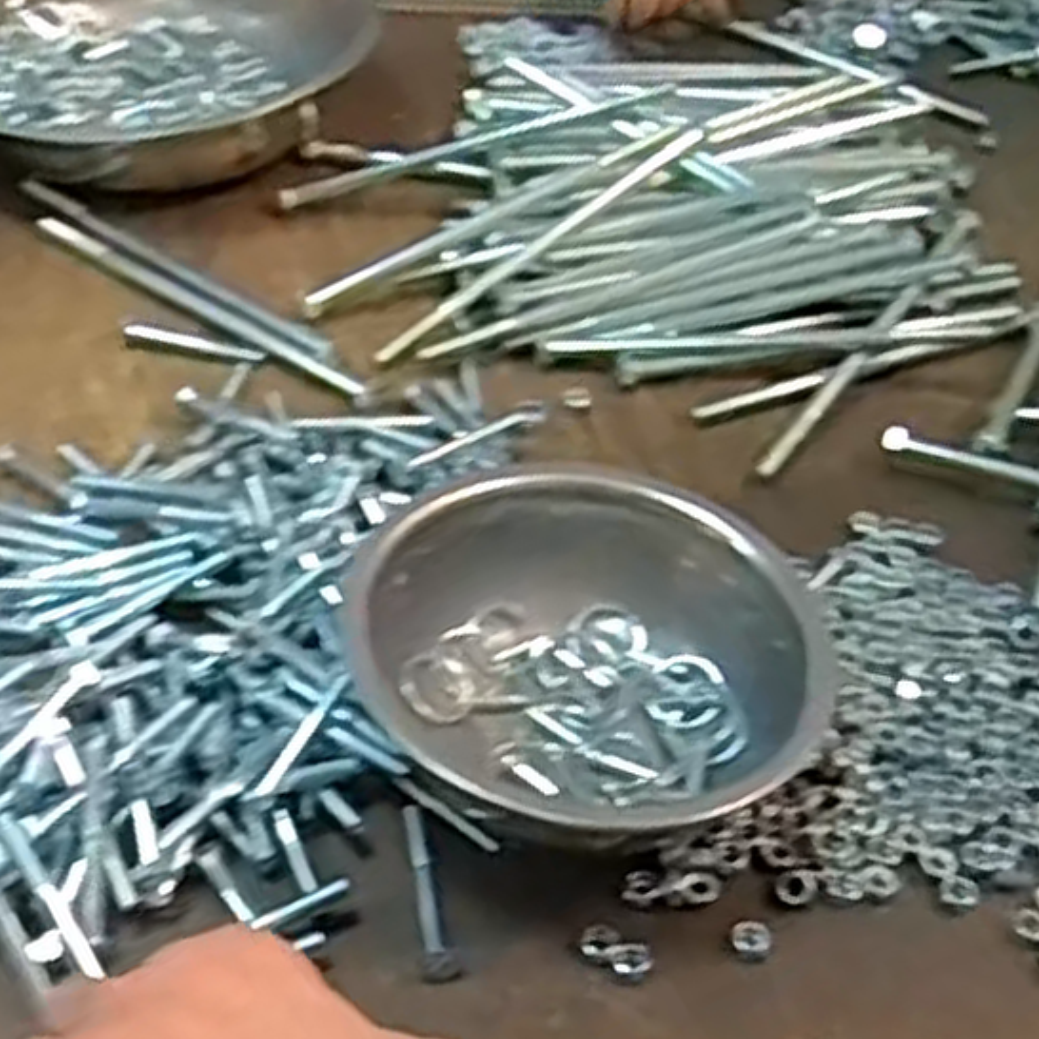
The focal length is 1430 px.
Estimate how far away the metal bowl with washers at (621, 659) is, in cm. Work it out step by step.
Edges: (344, 659), (835, 659)
True size ≈ 18.3 cm
Apparent size = 835 − 344 = 491 px
Depth = focal length × true size ÷ apparent size = 1430 × 18.3 ÷ 491 = 53.3 cm
